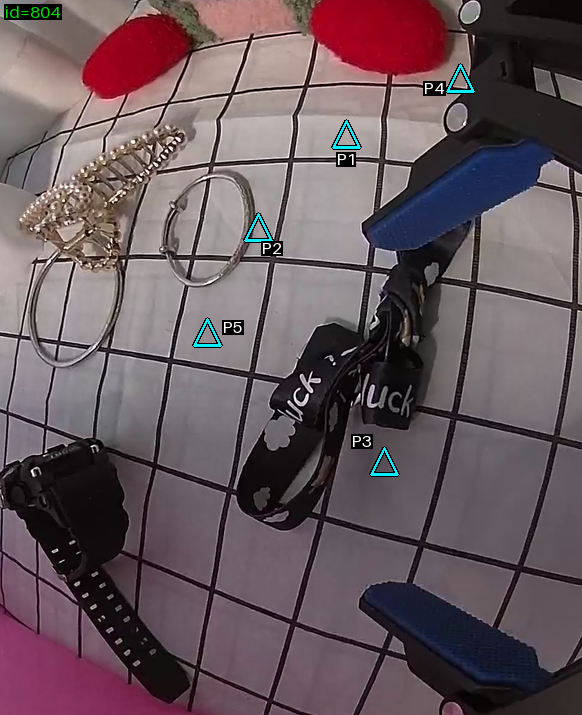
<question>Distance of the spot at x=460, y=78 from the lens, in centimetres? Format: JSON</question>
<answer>{"answer_cm": 15.3}</answer>
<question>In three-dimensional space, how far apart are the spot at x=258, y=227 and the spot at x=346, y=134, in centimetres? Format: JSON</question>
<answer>{"answer_cm": 5.7}</answer>
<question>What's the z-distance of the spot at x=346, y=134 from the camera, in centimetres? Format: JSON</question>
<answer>{"answer_cm": 16.5}</answer>
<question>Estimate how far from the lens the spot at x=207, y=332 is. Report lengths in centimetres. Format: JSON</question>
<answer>{"answer_cm": 17.7}</answer>
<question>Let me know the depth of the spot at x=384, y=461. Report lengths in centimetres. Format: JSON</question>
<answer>{"answer_cm": 14.7}</answer>
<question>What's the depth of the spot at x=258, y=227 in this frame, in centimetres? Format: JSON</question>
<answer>{"answer_cm": 17.5}</answer>
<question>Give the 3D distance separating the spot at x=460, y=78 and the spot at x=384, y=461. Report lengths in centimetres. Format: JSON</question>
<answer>{"answer_cm": 16.9}</answer>
